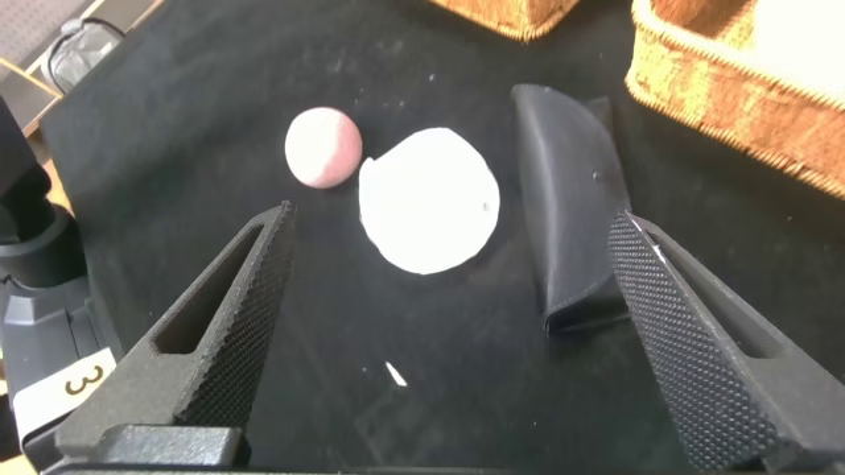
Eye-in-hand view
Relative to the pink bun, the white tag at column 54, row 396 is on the left in the image.
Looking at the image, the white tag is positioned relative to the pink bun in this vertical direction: down.
